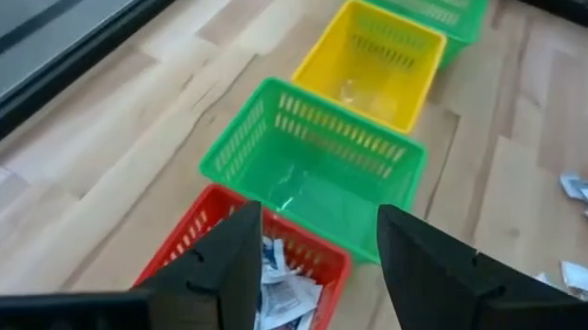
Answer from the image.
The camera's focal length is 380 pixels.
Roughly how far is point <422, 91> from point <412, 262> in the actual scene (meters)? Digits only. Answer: 0.290
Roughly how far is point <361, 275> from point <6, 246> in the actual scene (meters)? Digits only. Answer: 0.274
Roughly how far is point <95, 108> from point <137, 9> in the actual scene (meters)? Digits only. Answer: 0.130
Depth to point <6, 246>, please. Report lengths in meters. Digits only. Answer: 0.283
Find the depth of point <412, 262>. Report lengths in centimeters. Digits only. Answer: 8.3
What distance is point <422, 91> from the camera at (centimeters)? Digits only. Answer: 34.4
